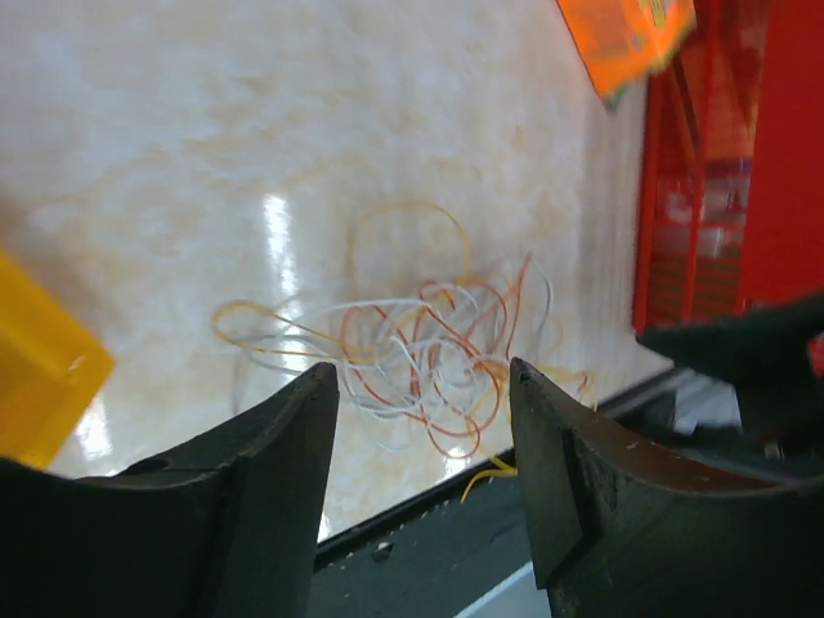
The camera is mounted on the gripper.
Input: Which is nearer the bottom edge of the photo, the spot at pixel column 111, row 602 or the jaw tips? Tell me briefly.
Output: The spot at pixel column 111, row 602 is closer to the bottom edge than the jaw tips.
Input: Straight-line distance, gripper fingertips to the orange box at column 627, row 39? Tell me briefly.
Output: My estimate: 38.7 centimetres.
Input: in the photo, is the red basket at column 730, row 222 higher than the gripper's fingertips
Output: Yes.
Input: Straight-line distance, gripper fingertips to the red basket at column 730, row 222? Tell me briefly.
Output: My estimate: 43.7 centimetres.
